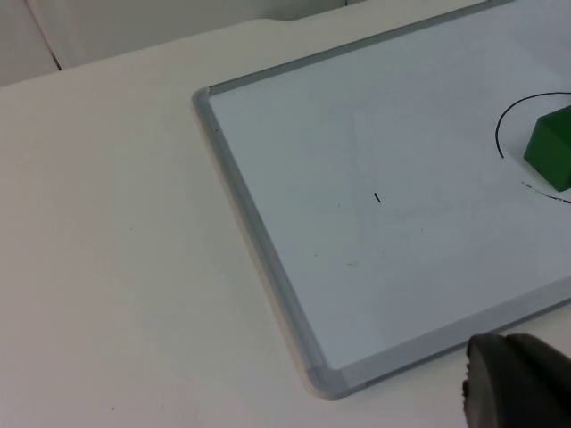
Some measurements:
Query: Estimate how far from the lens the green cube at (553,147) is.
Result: Roughly 0.475 meters from the viewpoint.
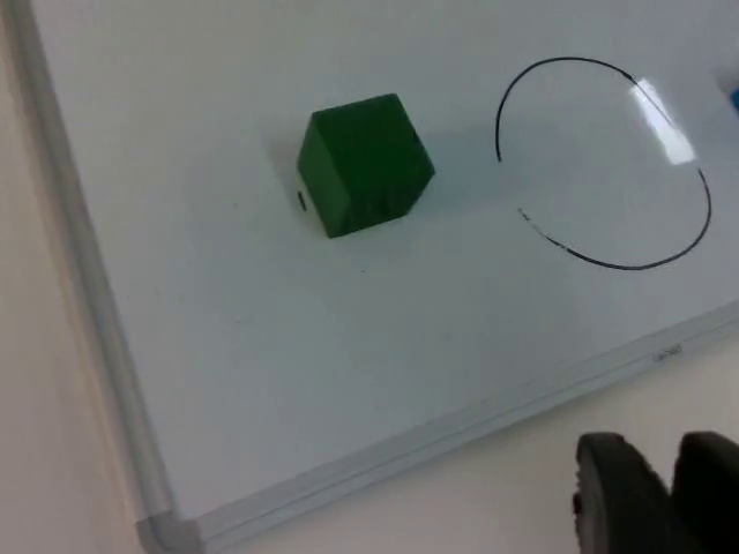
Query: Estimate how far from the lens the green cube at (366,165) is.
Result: Roughly 0.347 meters from the viewpoint.
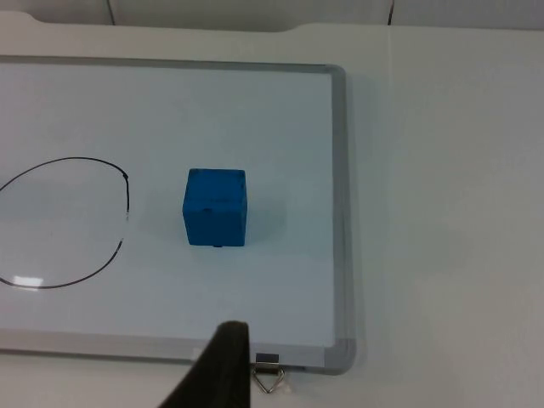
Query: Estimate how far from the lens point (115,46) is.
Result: Roughly 0.687 meters from the viewpoint.
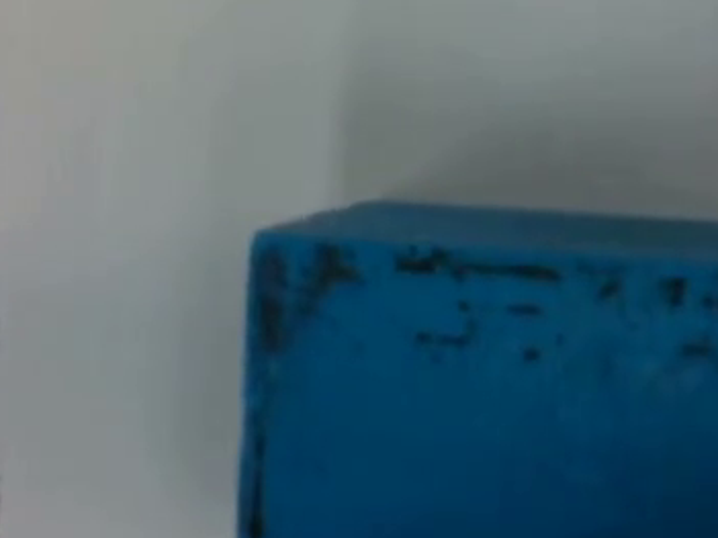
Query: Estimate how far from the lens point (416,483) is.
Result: Roughly 0.099 meters from the viewpoint.
